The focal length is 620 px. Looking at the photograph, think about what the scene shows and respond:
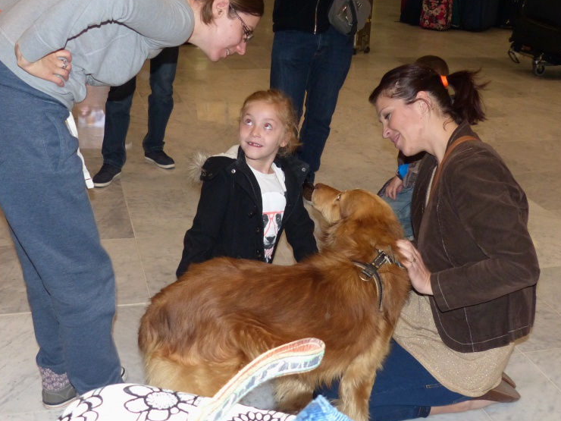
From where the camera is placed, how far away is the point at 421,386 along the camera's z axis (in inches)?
95.8

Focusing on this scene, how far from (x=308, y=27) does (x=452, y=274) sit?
2.30 meters

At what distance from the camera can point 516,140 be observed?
5.79 m

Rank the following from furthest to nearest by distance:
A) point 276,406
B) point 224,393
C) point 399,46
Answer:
point 399,46 → point 276,406 → point 224,393

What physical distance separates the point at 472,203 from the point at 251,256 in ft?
3.05

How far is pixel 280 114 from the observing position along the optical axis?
252cm

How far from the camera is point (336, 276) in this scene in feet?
6.91

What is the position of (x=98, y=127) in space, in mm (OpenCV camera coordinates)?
(-1612, -737, 5462)

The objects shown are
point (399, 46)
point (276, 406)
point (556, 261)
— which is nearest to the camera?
point (276, 406)

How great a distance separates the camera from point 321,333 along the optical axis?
2016 millimetres

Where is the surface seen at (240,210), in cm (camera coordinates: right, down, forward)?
(-16, 0, 248)

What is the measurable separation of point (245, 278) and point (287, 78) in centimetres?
231

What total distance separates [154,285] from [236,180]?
107cm

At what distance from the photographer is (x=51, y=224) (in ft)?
5.86

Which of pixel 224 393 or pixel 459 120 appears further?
pixel 459 120

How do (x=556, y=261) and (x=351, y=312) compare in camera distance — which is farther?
(x=556, y=261)

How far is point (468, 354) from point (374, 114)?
165 inches

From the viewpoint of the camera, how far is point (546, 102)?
7088mm

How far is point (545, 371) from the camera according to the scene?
2.81 m

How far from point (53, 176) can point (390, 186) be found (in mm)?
1944

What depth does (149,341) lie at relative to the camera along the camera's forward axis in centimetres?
198

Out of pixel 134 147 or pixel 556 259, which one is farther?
pixel 134 147

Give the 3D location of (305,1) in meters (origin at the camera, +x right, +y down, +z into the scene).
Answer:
(0.16, -1.32, 3.92)
